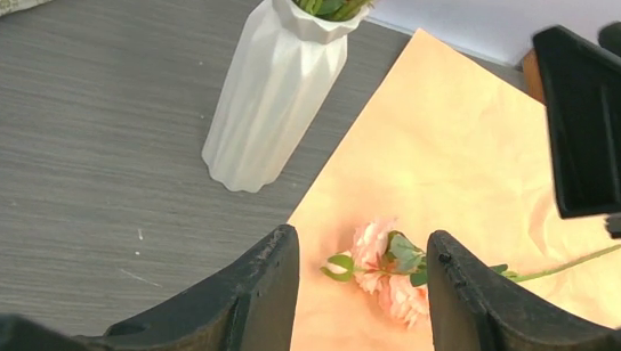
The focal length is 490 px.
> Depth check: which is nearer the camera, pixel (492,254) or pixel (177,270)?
Pixel (177,270)
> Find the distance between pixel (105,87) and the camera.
About 517 mm
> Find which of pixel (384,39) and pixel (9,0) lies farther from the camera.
Pixel (384,39)
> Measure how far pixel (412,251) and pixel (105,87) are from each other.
About 347 mm
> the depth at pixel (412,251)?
About 480 mm
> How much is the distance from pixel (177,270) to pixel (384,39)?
About 439 mm
